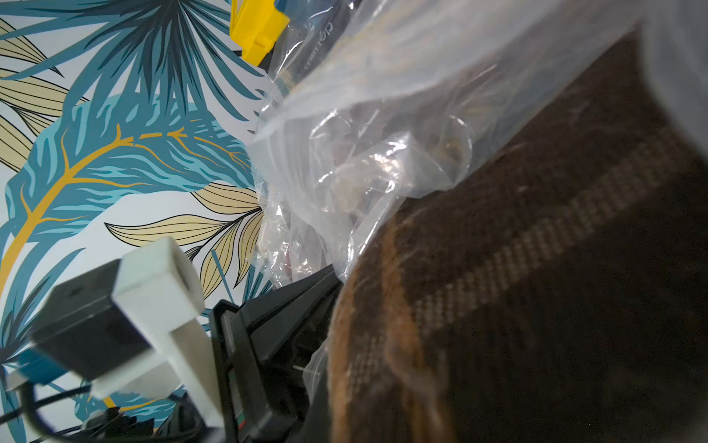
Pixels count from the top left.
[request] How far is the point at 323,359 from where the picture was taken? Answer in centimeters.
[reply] 8.3 cm
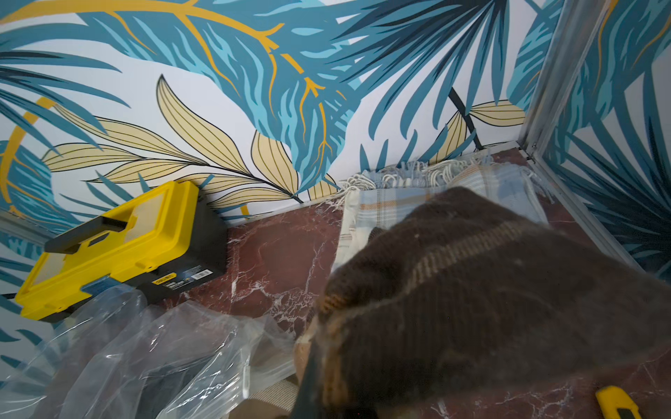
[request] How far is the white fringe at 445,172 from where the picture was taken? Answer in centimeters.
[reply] 46.5 cm
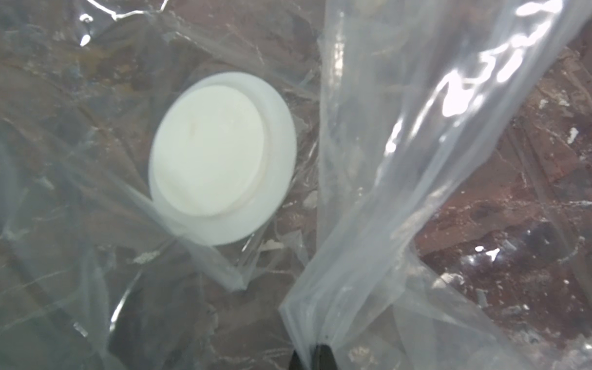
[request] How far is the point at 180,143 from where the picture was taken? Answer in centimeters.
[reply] 14.5 cm
